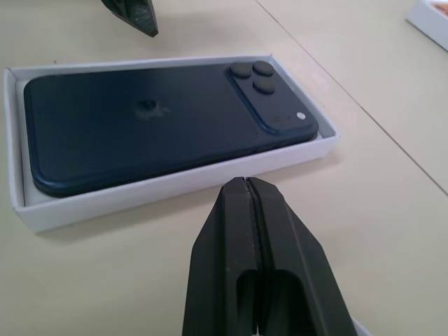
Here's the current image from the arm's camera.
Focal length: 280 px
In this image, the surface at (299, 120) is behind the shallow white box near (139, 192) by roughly 0.05 m.
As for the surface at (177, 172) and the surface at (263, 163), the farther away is the surface at (263, 163).
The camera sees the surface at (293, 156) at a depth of 0.18 m.
